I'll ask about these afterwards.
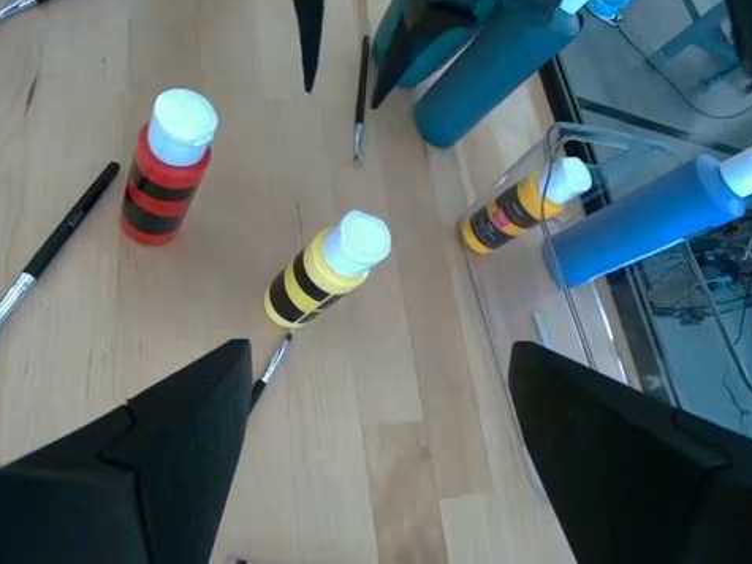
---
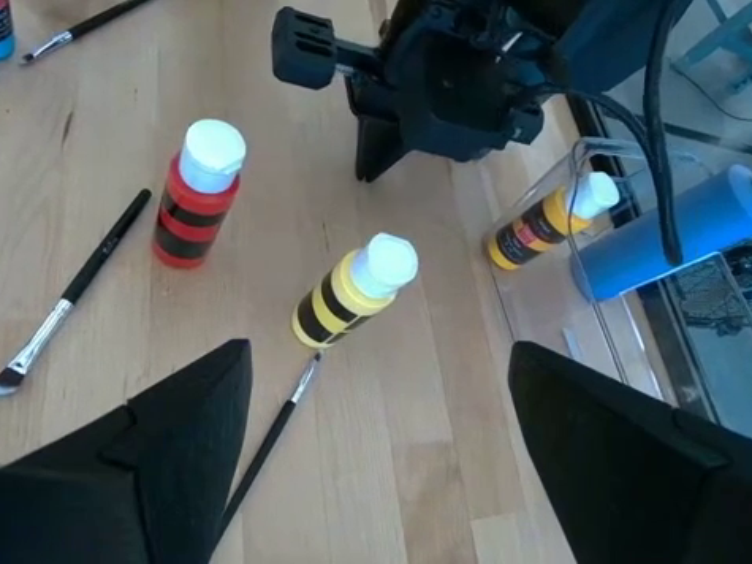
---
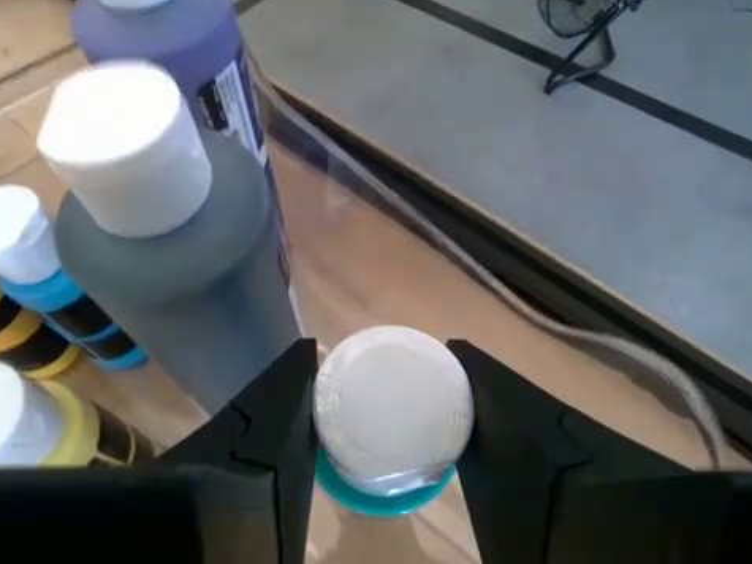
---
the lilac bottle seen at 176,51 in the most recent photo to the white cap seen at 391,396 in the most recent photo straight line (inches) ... 4.7
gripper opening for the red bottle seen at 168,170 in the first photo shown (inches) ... 1.3
